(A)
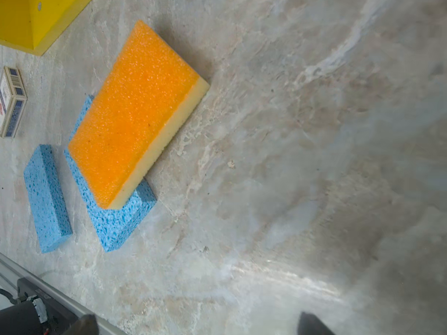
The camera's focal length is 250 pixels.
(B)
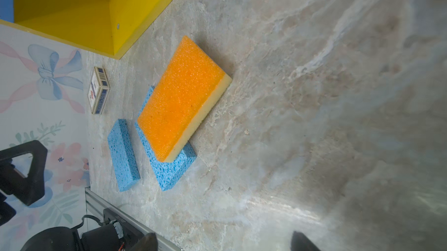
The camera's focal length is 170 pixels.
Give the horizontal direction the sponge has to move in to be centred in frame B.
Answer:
Right
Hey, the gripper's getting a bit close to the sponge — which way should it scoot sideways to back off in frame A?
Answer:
Right
